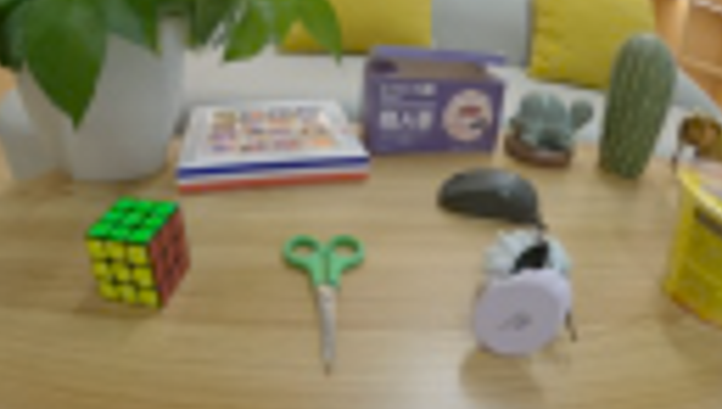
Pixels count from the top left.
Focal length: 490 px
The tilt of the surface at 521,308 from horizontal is 88°.
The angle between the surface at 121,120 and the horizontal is 70°.
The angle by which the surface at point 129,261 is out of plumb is 3°.
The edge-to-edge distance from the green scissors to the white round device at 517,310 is 84 millimetres.
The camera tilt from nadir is 61°.
